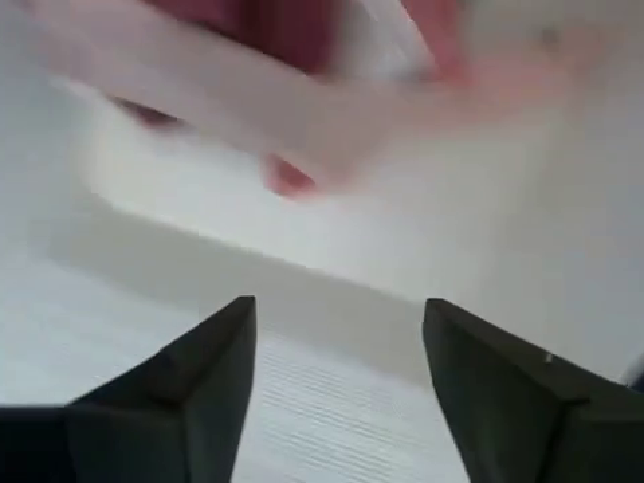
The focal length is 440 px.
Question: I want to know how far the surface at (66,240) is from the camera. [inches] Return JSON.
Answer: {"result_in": 15.0}

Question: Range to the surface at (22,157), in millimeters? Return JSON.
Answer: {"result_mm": 389}

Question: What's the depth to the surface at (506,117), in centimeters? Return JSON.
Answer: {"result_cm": 27.6}

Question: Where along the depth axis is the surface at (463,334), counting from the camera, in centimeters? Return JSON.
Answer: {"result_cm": 8.9}

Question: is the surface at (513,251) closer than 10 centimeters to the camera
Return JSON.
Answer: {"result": false}

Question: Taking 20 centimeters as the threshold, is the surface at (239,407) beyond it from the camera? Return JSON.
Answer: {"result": false}

